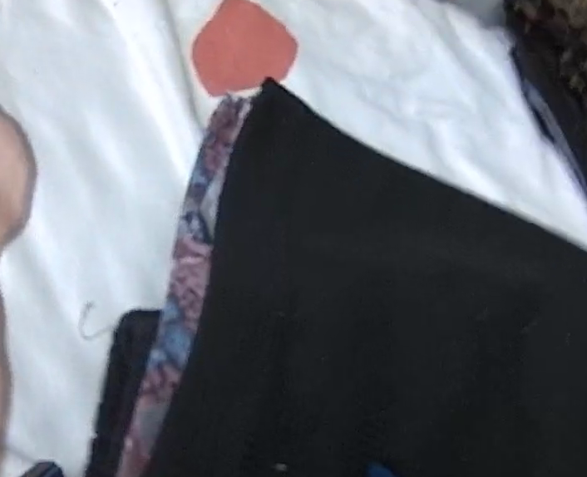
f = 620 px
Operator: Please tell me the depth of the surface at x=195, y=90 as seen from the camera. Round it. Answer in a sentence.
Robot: Seen from the camera, the surface at x=195, y=90 lies at a depth of 0.26m.
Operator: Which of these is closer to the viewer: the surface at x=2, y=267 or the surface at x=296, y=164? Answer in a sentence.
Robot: Weighing the surface at x=2, y=267 against the surface at x=296, y=164 for camera distance, the nearer is the surface at x=2, y=267.
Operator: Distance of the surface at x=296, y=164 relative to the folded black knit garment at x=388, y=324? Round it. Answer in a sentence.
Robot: A straight line from the folded black knit garment at x=388, y=324 to the surface at x=296, y=164 would be 0.06m long.
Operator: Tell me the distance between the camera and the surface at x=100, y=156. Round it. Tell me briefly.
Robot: The surface at x=100, y=156 is at a depth of 0.21m.
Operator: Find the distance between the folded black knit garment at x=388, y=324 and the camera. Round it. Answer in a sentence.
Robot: The folded black knit garment at x=388, y=324 appears at a camera distance of 0.20m.
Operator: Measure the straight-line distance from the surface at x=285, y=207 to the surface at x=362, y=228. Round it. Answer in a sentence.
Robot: The estimated distance from the surface at x=362, y=228 to the surface at x=285, y=207 is 0.03m.
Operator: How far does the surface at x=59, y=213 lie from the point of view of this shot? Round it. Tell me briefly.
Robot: The camera is separated from the surface at x=59, y=213 by 0.19m.
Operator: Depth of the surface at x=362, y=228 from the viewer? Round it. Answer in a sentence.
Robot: The image puts the surface at x=362, y=228 at a depth of 0.22m.
